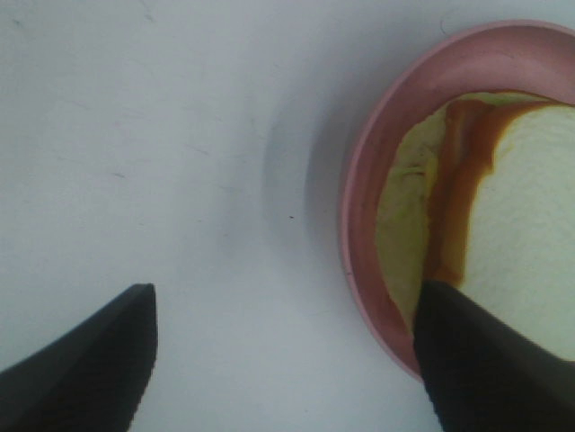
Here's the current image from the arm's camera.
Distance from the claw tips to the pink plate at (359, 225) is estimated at 136 millimeters.
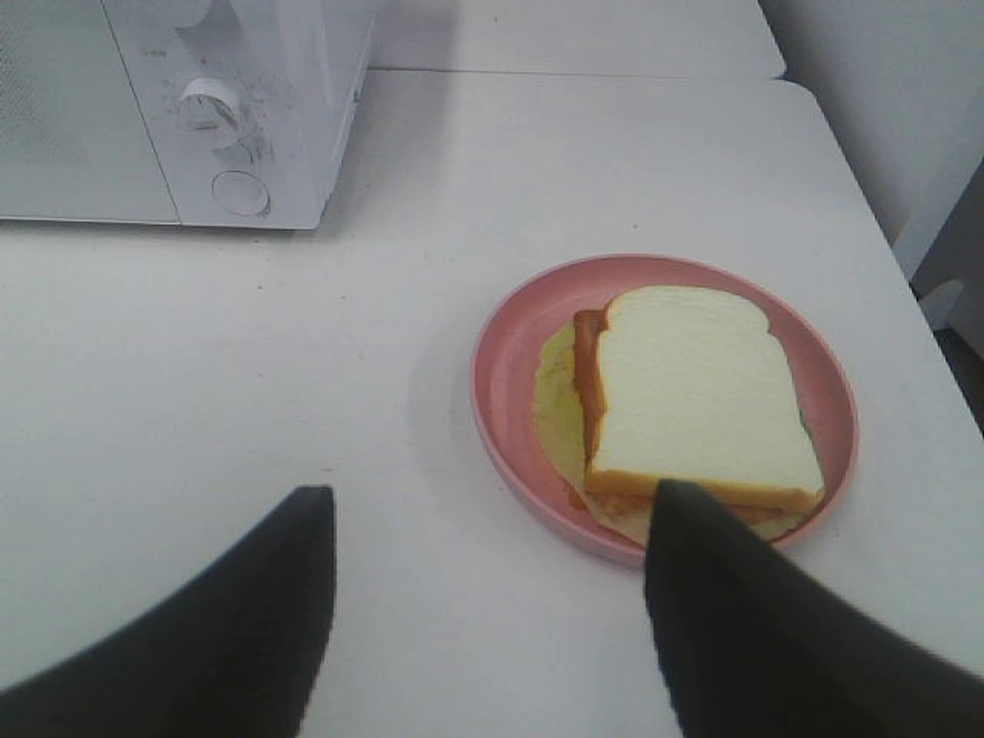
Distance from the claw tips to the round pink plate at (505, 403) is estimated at 308 millimeters.
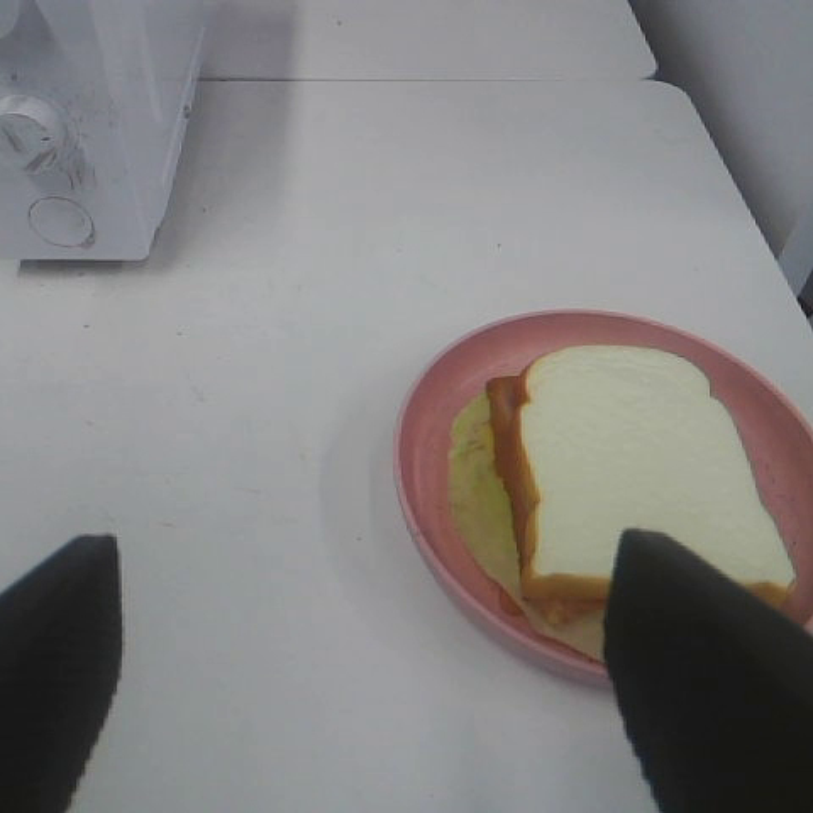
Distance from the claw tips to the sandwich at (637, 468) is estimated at 276 millimeters.
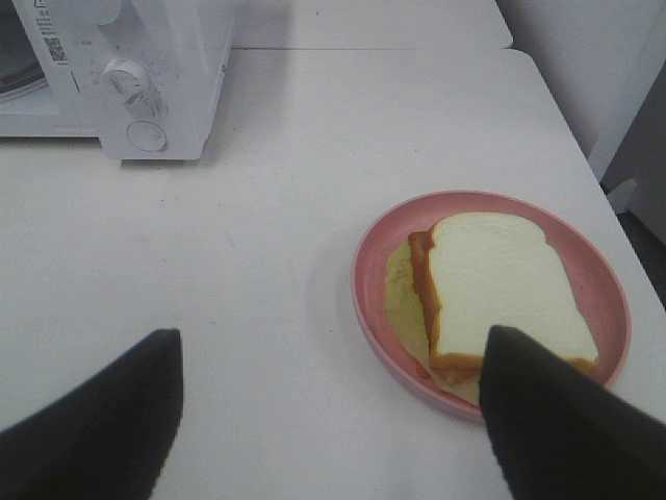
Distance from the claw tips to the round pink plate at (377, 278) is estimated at 301 millimeters.
